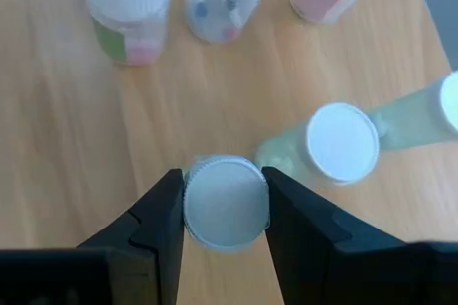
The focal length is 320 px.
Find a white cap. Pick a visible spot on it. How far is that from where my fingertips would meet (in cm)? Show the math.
Where the fingertips would meet: at (225, 181), depth ≈ 10.9 cm
White cap: at (226, 196), depth ≈ 9.1 cm
Ahead = object depth - fingertip depth = 9.1 - 10.9 = -1.8 cm
Right of the fingertips ≈ -0.2 cm
Down from the fingertips ≈ 0.1 cm
Straight-line distance = sqrt(ahead^2 + right^2 + down^2) = sqrt((-1.8)^2 + (-0.2)^2 + 0.1^2) = 1.8 cm
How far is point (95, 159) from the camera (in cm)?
19.7
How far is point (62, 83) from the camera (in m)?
0.203
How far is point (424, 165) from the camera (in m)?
0.179
